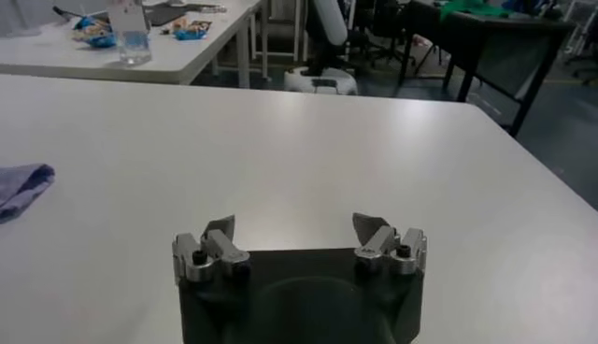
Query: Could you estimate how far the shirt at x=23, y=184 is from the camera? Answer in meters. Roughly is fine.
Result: 0.33 m
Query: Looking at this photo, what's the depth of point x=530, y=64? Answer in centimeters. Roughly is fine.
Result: 208 cm
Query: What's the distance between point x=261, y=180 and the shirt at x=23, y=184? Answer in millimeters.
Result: 253 mm
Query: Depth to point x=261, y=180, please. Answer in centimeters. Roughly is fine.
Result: 37 cm
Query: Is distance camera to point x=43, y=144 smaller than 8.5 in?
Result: no
